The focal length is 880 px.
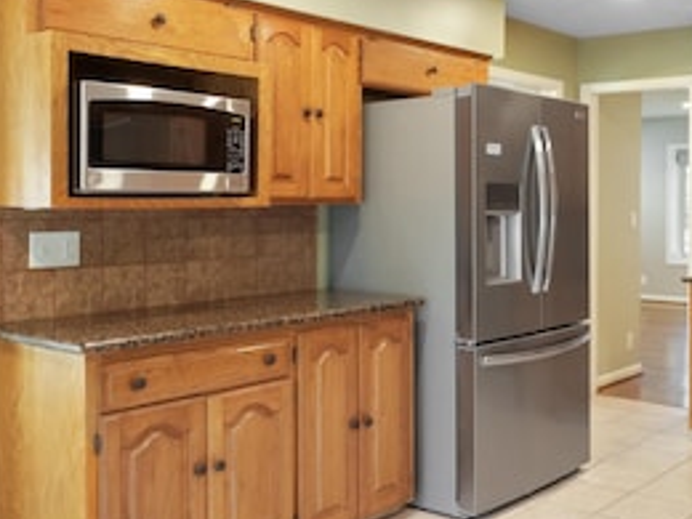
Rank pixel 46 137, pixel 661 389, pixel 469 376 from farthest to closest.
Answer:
pixel 661 389
pixel 469 376
pixel 46 137

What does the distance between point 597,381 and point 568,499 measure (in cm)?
224

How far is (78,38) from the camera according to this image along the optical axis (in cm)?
290

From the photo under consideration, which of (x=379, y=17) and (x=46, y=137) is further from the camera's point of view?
(x=379, y=17)

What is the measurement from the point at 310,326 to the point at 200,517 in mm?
721

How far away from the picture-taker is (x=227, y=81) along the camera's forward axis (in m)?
3.29

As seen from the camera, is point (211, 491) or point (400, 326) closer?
point (211, 491)

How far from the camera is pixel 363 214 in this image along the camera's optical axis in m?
3.97

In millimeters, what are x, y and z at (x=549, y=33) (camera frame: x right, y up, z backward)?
(1318, 1466, -5511)

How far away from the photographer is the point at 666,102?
28.3 feet

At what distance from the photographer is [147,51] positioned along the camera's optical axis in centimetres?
311

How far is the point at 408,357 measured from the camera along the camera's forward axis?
3716 mm

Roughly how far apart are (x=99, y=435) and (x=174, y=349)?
321 millimetres

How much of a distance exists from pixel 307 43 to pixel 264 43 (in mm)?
232

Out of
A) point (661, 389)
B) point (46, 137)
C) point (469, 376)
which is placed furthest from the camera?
point (661, 389)

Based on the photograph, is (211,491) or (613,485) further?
(613,485)

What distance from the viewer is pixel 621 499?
383 cm

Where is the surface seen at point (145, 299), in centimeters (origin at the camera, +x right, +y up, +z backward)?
(-72, -14, -348)

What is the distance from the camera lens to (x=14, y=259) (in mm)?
3141

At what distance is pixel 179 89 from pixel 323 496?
1.56 metres

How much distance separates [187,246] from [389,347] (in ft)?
2.91

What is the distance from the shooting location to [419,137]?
12.1ft

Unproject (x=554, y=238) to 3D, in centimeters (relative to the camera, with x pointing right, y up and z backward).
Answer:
(94, 9, -388)
